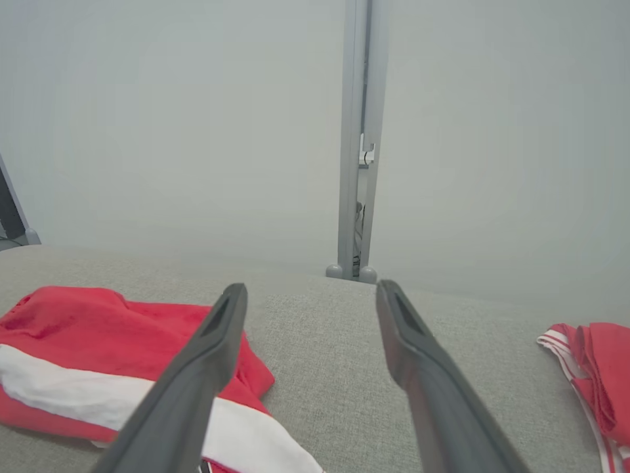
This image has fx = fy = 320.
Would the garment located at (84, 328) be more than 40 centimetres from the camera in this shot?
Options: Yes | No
No
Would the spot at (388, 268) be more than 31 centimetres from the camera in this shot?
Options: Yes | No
Yes
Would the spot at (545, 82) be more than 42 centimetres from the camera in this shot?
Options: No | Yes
Yes
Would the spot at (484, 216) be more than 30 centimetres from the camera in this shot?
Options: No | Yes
Yes
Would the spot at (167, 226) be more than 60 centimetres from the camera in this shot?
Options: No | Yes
Yes
